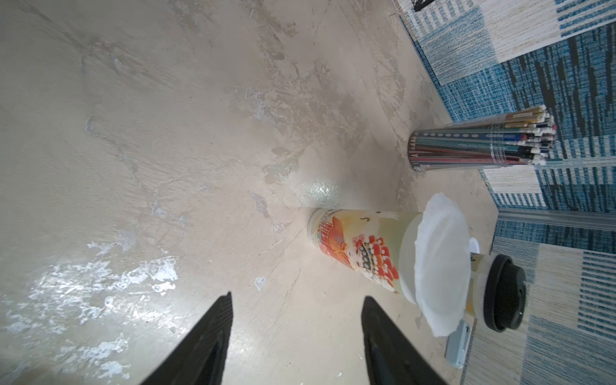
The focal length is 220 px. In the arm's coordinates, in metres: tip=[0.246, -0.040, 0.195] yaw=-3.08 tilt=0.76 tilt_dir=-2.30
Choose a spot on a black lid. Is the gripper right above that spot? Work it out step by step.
Black lid: pixel (503, 293)
Where the gripper would land: (209, 240)
Error right in the picture ≈ 0.285 m
Error up in the picture ≈ -0.061 m
Picture right, in the arm's axes = (cos(yaw), sin(yaw)) = (cos(-3.08), sin(-3.08)) = (-0.998, -0.062)
Picture up, in the arm's axes = (-sin(yaw), cos(yaw)) = (0.062, -0.998)
Move = error right · picture right + error up · picture up = 0.285 · (-0.998, -0.062) + (-0.061) · (0.062, -0.998) = (-0.288, 0.043) m
Target = tip + move = (0.246, -0.040) + (-0.288, 0.043) = (-0.042, 0.003) m
Distance to move = √((-0.288)² + 0.043²) = 0.291 m
Lined up (within 0.02 m)? 0.291 ≥ 0.02, so no
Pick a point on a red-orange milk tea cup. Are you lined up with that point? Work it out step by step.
Red-orange milk tea cup: pixel (360, 253)
Where the gripper would land: (209, 240)
Error right in the picture ≈ 0.125 m
Error up in the picture ≈ -0.009 m
Picture right, in the arm's axes = (cos(yaw), sin(yaw)) = (cos(-3.08), sin(-3.08)) = (-0.998, -0.062)
Picture up, in the arm's axes = (-sin(yaw), cos(yaw)) = (0.062, -0.998)
Move = error right · picture right + error up · picture up = 0.125 · (-0.998, -0.062) + (-0.009) · (0.062, -0.998) = (-0.125, 0.001) m
Target = tip + move = (0.246, -0.040) + (-0.125, 0.001) = (0.121, -0.039) m
Distance to move = √((-0.125)² + 0.001²) = 0.125 m
Lined up (within 0.02 m)? 0.125 ≥ 0.02, so no
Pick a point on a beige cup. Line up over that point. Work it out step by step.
Beige cup: pixel (477, 280)
Where the gripper would land: (209, 240)
Error right in the picture ≈ 0.277 m
Error up in the picture ≈ -0.051 m
Picture right, in the arm's axes = (cos(yaw), sin(yaw)) = (cos(-3.08), sin(-3.08)) = (-0.998, -0.062)
Picture up, in the arm's axes = (-sin(yaw), cos(yaw)) = (0.062, -0.998)
Move = error right · picture right + error up · picture up = 0.277 · (-0.998, -0.062) + (-0.051) · (0.062, -0.998) = (-0.280, 0.034) m
Target = tip + move = (0.246, -0.040) + (-0.280, 0.034) = (-0.034, -0.006) m
Distance to move = √((-0.280)² + 0.034²) = 0.282 m
Lined up before moving (within 0.02 m)? 0.282 ≥ 0.02, so no
